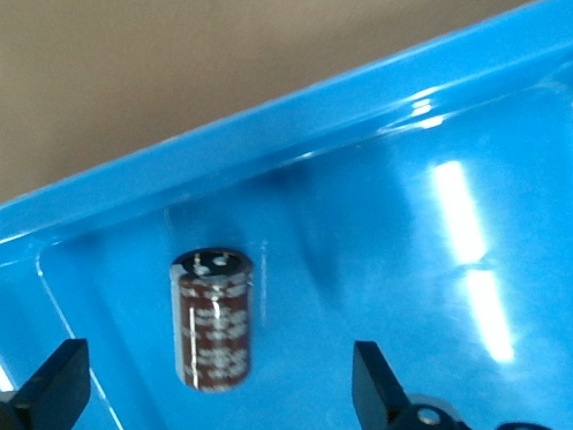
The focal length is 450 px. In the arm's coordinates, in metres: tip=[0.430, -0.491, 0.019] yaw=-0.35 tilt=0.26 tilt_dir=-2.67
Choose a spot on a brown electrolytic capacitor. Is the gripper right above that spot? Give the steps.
Brown electrolytic capacitor: at (213, 318)
Where the gripper would land: (221, 365)
Error right in the image ≈ -0.002 m
Error up in the image ≈ 0.020 m
Image right, in the arm's axes = (cos(yaw), sin(yaw)) = (cos(-0.35), sin(-0.35)) = (0.939, -0.343)
Image up, in the arm's axes = (-sin(yaw), cos(yaw)) = (0.343, 0.939)
Move = error right × image right + error up × image up = -0.002 × (0.939, -0.343) + 0.020 × (0.343, 0.939) = (0.005, 0.019) m
New position = tip + move = (0.430, -0.491) + (0.005, 0.019) = (0.435, -0.472) m
Length of the move = √(0.005² + 0.019²) = 0.01965 m
Lined up (within 0.02 m)? 0.01965 < 0.02, so yes
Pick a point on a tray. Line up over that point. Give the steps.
Tray: at (224, 135)
Where the gripper would land: (221, 365)
Error right in the image ≈ 0.006 m
Error up in the image ≈ 0.086 m
Image right, in the arm's axes = (cos(yaw), sin(yaw)) = (cos(-0.35), sin(-0.35)) = (0.939, -0.343)
Image up, in the arm's axes = (-sin(yaw), cos(yaw)) = (0.343, 0.939)
Move = error right × image right + error up × image up = 0.006 × (0.939, -0.343) + 0.086 × (0.343, 0.939) = (0.035, 0.079) m
New position = tip + move = (0.430, -0.491) + (0.035, 0.079) = (0.465, -0.412) m
Length of the move = √(0.035² + 0.079²) = 0.086 m
Lined up already (within 0.02 m)? 0.086 ≥ 0.02, so no
